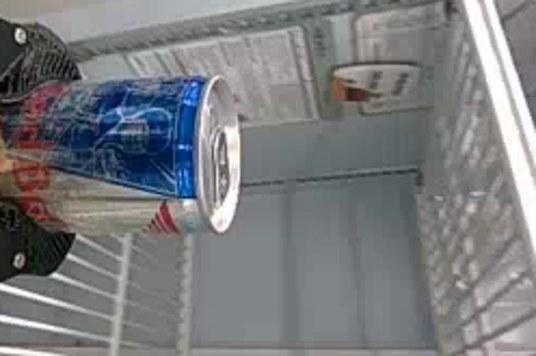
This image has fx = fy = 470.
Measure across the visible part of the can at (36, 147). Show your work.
True size ≈ 4.6 cm
Opposite edges: (36, 87), (36, 221)
Apparent size = 221 - 87 = 134 px
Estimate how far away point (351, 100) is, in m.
0.406
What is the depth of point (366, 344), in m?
0.504
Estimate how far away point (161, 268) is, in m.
0.558
